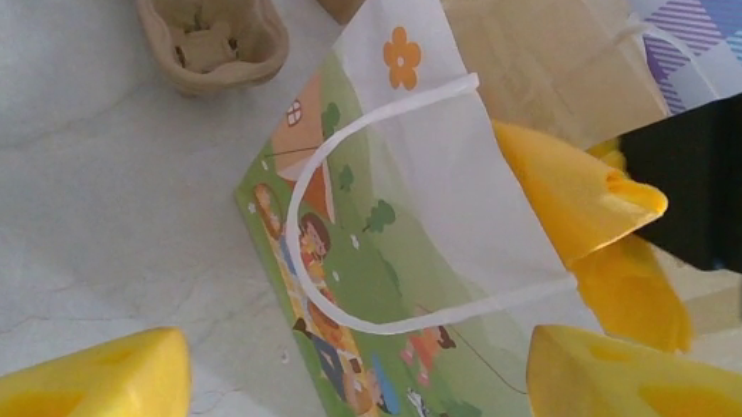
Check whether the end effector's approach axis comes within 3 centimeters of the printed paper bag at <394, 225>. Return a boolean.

false

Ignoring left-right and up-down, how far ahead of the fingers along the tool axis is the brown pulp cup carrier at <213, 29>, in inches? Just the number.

15.6

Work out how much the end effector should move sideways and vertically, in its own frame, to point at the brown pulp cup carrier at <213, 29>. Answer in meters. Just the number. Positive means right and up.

(-0.117, -0.045)

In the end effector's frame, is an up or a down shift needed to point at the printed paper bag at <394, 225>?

down

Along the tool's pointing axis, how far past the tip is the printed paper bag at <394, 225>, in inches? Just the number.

5.7

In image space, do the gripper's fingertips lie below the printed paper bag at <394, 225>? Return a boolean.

true

